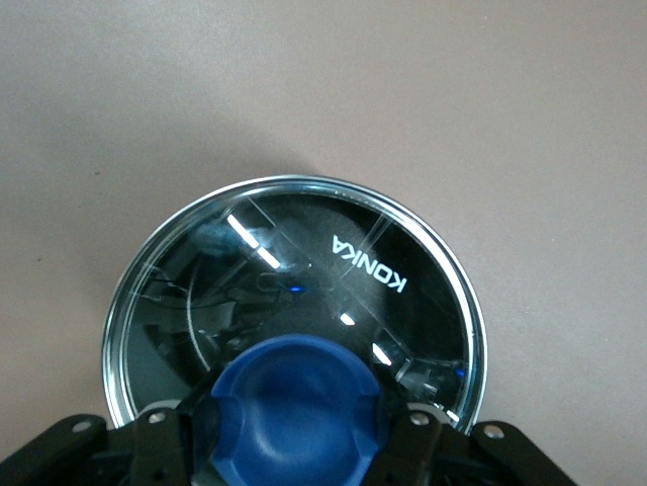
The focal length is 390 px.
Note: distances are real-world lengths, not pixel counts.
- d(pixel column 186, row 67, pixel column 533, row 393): 0.314 m
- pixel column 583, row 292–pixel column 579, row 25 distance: 0.171 m
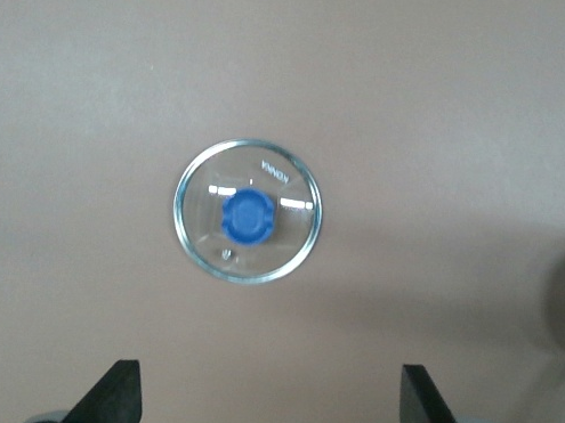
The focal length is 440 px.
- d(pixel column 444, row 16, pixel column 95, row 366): 0.593 m
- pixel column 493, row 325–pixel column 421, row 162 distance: 0.235 m
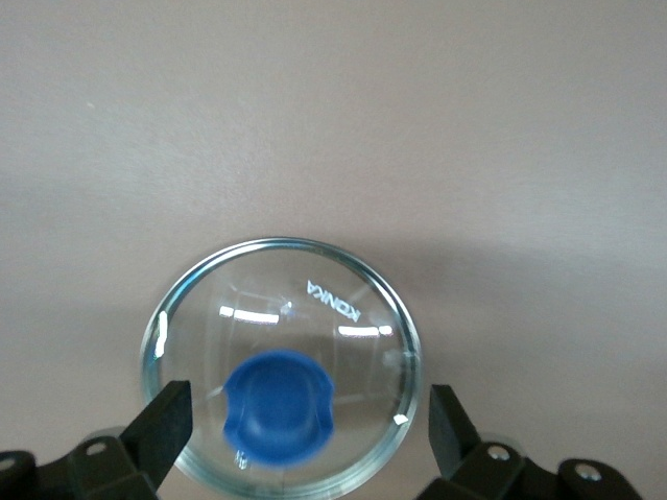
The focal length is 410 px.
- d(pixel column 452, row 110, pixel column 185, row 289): 0.197 m
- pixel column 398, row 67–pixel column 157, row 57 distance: 0.141 m
